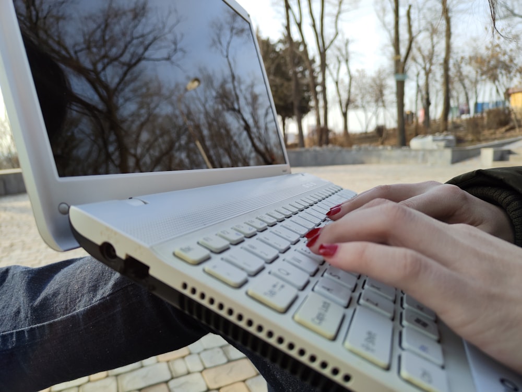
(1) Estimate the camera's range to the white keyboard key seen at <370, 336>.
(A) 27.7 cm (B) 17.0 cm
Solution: (B) 17.0 cm
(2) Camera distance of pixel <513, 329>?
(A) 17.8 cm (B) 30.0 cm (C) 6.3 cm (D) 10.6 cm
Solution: (A) 17.8 cm
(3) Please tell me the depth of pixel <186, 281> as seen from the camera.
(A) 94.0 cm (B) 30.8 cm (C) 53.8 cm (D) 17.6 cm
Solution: (D) 17.6 cm
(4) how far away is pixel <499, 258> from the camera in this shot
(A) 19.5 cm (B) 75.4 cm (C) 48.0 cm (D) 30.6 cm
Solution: (A) 19.5 cm
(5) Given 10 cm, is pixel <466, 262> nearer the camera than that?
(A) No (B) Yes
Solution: (A) No
